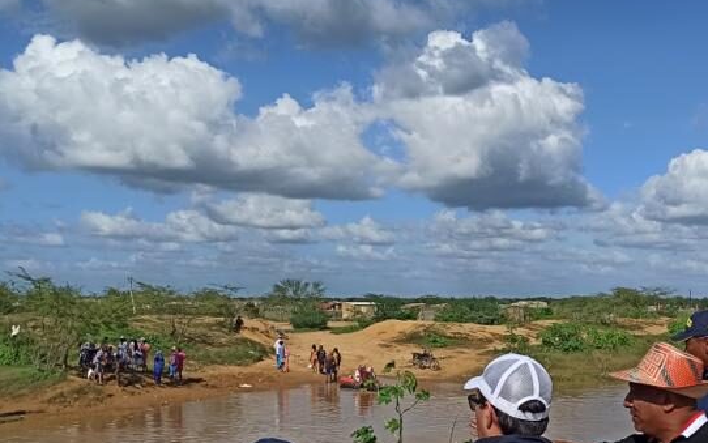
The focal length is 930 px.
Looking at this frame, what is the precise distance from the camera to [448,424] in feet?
80.3

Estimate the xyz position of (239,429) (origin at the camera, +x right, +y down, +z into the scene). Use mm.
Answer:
(-2847, 5199, 23126)

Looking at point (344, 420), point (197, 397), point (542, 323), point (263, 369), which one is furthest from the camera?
point (542, 323)

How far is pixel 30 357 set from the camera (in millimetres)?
29347

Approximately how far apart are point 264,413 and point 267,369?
9411mm

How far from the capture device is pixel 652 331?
49308 mm

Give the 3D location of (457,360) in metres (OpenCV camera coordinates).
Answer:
(4.39, 5.85, 38.65)

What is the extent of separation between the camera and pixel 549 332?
42.5 metres

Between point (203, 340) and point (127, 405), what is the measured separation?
9.71 meters

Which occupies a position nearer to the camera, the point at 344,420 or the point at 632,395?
the point at 632,395

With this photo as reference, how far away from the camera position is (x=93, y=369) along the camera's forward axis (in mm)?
28545

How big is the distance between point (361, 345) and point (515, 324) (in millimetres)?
9795

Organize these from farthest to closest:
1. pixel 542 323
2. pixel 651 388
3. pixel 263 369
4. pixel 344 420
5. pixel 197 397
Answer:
1. pixel 542 323
2. pixel 263 369
3. pixel 197 397
4. pixel 344 420
5. pixel 651 388

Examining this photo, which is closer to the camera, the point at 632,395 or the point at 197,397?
the point at 632,395

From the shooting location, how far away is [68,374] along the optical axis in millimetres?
28221

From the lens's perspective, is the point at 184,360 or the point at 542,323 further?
the point at 542,323

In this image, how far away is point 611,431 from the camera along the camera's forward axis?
22002mm

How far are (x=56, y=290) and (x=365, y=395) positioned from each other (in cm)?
1058

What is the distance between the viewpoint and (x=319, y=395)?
30.2 meters

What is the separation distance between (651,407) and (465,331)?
138 ft

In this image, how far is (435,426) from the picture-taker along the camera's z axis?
77.9 ft

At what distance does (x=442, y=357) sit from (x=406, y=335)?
4.09 metres

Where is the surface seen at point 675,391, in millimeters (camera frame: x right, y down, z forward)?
(1096, 577, 3065)
